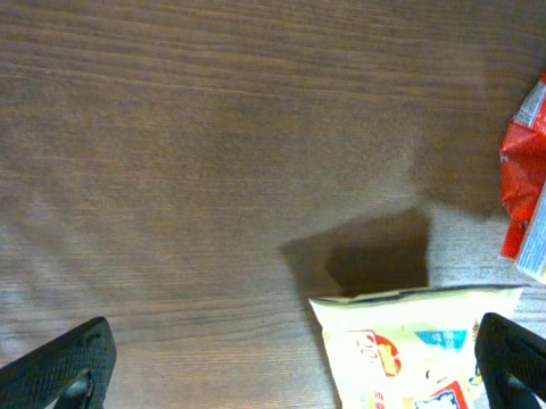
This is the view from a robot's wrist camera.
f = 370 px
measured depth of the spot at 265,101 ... 23.3 cm.
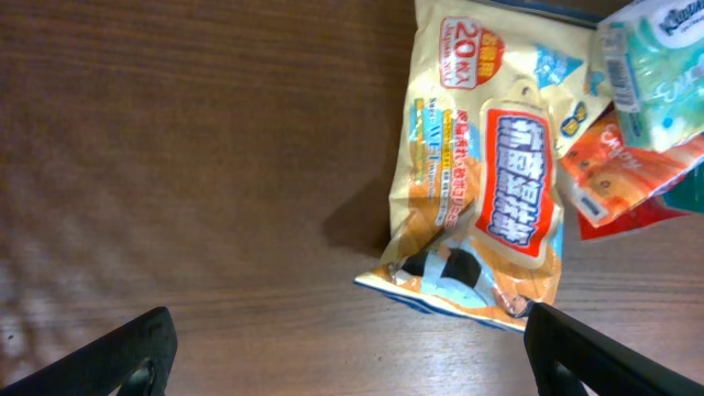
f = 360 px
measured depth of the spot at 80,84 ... 20.6 cm.
